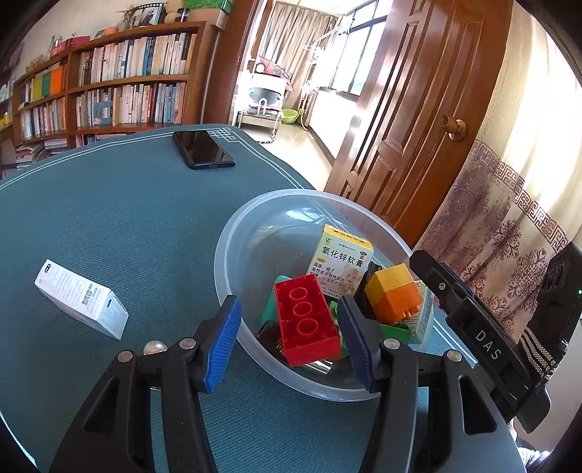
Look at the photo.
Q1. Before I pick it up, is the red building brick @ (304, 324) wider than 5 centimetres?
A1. No.

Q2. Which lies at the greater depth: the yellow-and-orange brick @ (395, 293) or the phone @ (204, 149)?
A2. The phone.

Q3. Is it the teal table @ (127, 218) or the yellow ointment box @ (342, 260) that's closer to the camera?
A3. The yellow ointment box.

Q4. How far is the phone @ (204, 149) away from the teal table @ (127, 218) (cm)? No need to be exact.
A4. ~20 centimetres.

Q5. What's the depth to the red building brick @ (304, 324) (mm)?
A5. ~117 millimetres.

